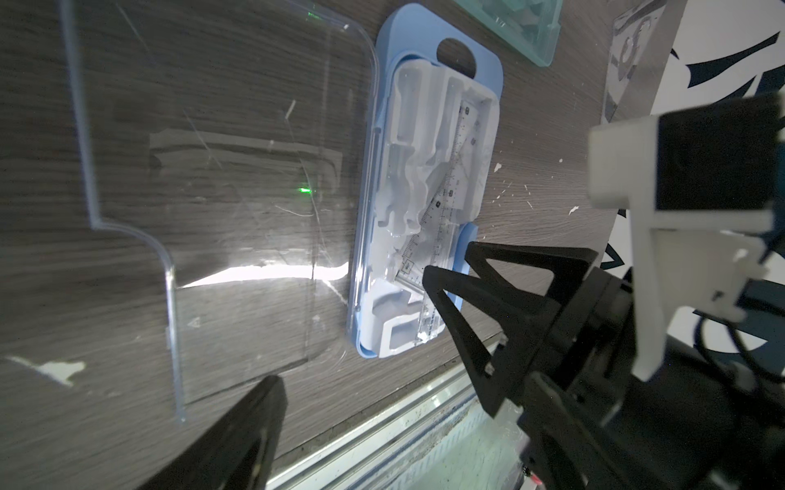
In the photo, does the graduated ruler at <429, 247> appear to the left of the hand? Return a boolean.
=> false
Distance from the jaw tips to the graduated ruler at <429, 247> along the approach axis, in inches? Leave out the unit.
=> 4.1
